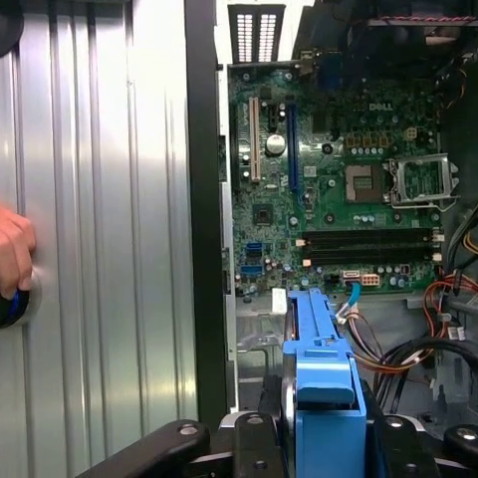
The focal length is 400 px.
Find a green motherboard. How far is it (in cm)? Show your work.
Position in the image: (320, 221)
Edge pixels: (335, 90), (335, 291)
Span in pixels = 291 - 90 = 201 px
Actual span ≈ 21.9 cm
Distance from the camera = focal length * actual span / span in pixels = 400 * 21.9 / 201 = 43.6 cm
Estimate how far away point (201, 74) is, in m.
0.260
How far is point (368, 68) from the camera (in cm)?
36.1
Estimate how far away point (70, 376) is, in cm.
41.9
